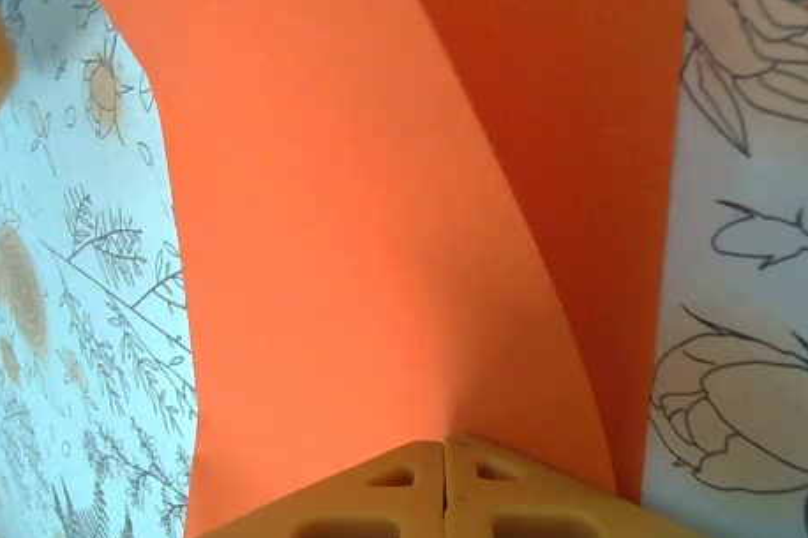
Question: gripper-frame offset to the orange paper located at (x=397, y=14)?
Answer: Should be 0.6 cm to the left, 5.8 cm up and 1.3 cm forward.

